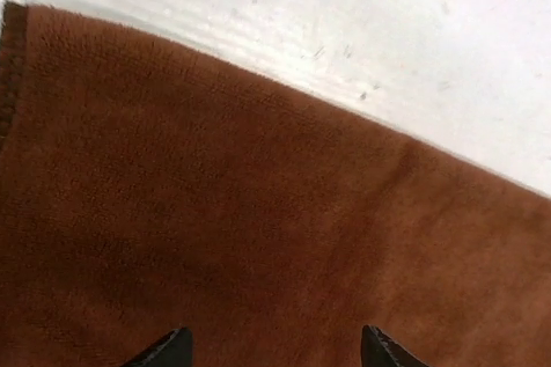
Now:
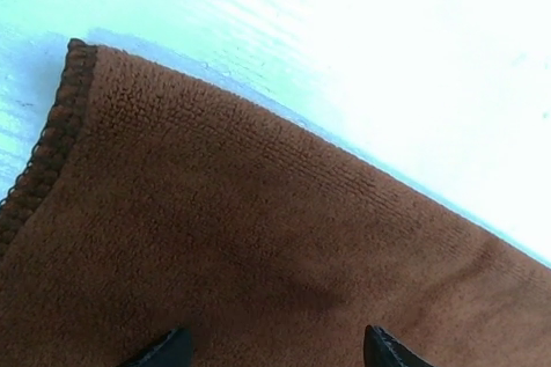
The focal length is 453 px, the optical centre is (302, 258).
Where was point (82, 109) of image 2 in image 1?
moved
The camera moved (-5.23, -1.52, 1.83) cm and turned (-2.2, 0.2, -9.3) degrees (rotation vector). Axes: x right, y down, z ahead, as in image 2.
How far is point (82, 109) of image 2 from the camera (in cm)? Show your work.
Match in image 1: it moved, so can't triangulate
Depth by eye ≈ 10.7 cm
